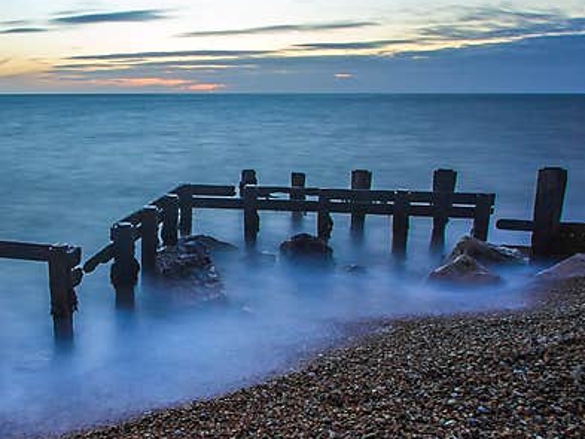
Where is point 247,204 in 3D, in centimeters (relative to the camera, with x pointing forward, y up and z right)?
(1797, 38, -125)

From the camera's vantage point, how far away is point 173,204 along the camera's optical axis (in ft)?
53.9

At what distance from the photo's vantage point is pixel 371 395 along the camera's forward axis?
7902 millimetres

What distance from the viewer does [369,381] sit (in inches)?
331

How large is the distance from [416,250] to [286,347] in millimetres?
9295

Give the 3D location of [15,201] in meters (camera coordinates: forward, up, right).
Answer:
(26.69, 0.81, -11.76)

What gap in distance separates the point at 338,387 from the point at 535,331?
320cm

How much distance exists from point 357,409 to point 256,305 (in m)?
7.36

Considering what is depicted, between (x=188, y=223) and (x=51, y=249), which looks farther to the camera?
(x=188, y=223)

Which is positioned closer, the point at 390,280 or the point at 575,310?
the point at 575,310

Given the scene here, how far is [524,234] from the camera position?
23882 millimetres

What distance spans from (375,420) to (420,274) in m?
10.7

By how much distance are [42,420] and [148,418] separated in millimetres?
1819

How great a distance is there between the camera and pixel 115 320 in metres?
13.2

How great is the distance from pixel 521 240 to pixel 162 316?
1379 centimetres

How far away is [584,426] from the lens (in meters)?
6.62

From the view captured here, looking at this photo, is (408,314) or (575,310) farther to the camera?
(408,314)

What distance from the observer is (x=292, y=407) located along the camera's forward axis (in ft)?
26.0

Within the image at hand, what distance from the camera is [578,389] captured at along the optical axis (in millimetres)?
7386

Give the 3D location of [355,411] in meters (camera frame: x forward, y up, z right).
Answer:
(7.47, -2.13, 0.66)

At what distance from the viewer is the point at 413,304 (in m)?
14.8

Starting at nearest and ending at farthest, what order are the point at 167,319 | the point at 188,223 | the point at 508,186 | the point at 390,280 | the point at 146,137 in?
the point at 167,319, the point at 390,280, the point at 188,223, the point at 508,186, the point at 146,137

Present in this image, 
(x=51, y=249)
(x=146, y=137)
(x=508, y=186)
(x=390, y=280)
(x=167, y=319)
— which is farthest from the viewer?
(x=146, y=137)
